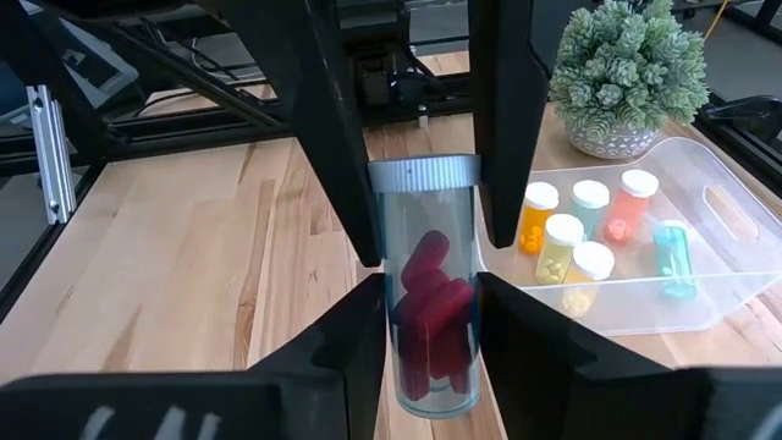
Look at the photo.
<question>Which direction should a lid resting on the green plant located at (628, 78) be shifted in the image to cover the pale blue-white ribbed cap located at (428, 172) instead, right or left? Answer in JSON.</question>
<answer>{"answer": "left"}</answer>
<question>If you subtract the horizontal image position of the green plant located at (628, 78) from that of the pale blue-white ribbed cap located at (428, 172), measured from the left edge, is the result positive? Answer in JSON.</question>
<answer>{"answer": "no"}</answer>
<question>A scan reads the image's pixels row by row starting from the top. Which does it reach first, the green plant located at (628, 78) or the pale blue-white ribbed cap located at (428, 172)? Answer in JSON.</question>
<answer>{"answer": "the green plant"}</answer>
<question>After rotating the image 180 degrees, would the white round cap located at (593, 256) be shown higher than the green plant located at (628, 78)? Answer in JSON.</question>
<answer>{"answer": "yes"}</answer>
